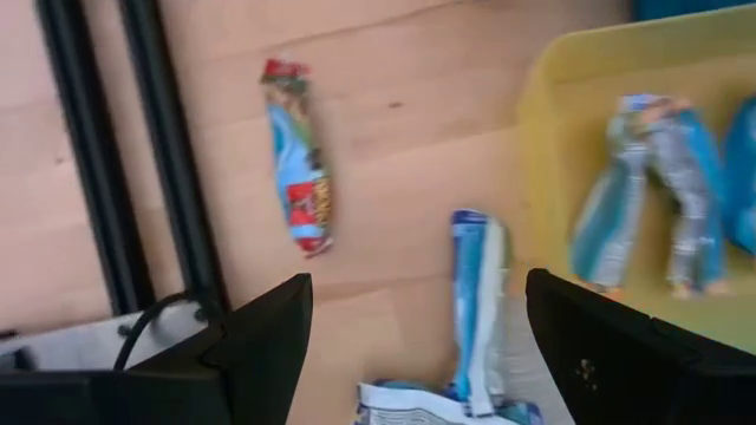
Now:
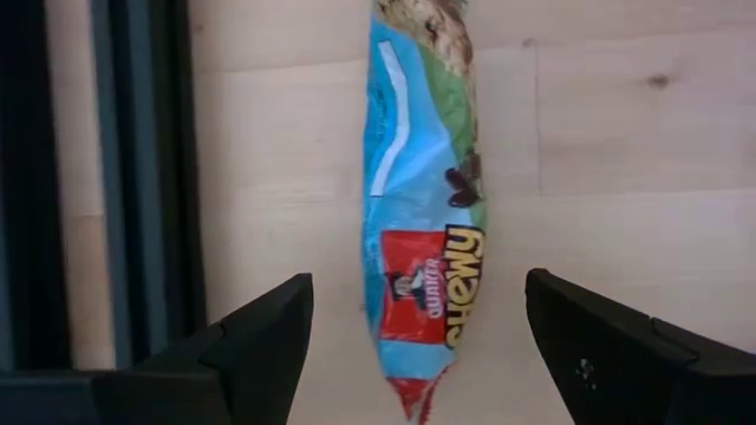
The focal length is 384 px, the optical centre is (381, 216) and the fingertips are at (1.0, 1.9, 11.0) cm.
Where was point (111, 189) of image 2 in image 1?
[166, 192]
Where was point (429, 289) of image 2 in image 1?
[308, 204]
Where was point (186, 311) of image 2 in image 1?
[209, 246]
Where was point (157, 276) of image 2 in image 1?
[193, 230]
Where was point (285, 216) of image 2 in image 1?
[245, 191]
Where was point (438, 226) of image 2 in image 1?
[308, 179]
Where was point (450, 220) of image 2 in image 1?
[313, 176]
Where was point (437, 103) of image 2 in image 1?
[297, 131]
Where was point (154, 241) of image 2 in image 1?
[189, 213]
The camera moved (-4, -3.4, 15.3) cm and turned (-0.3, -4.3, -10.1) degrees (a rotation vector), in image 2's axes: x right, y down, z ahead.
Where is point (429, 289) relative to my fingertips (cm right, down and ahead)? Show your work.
Match in image 1: (308, 204)
Lens distortion: small
Without the rotation = (308, 204) rotated by (0.3, 4.3, 10.1) degrees = (341, 192)
Parallax in y = 192 - 289 = -97 px
Pixels from centre = 192 - 216 = -24 px
Depth = (focal length * move down - pixels from centre * move ahead) / parallax = (384 * (-3.4) - (-24) * 15.3) / (-97) = (-1305.6 - (-367.2)) / (-97) = -938.4 / (-97) = 9.7 cm
Right of the camera = (x - centre x) * depth / focal length = (429 - 381) * 9.7 / 384 = 1.2 cm
Down from the camera = (y - centre y) * depth / focal length = (289 - 216) * 9.7 / 384 = 1.8 cm
From the fingertips = (right, down, depth) - fingertips = (1.2, 1.8, 9.7) - (1.0, 1.9, 11.0) = (0.2, -0.1, -1.3) cm
Between the fingers? yes
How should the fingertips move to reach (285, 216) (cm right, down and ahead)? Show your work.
Match in image 1: (245, 191)
Lens distortion: small
Without the rotation = (245, 191) rotated by (0.3, 4.3, 10.1) degrees = (283, 169)
Parallax in y = 169 - 216 = -47 px
Pixels from centre = 169 - 216 = -47 px
Depth = (focal length * move down - pixels from centre * move ahead) / parallax = (384 * (-3.4) - (-47) * 15.3) / (-47) = (-1305.6 - (-719.1)) / (-47) = -586.5 / (-47) = 12.5 cm
Right of the camera = (x - centre x) * depth / focal length = (285 - 381) * 12.5 / 384 = -3.1 cm
Down from the camera = (y - centre y) * depth / focal length = (216 - 216) * 12.5 / 384 = 0.0 cm
From the fingertips = (right, down, depth) - fingertips = (-3.1, 0.0, 12.5) - (1.0, 1.9, 11.0) = (-4.1, -1.9, 1.5) cm
Between the fingers? no
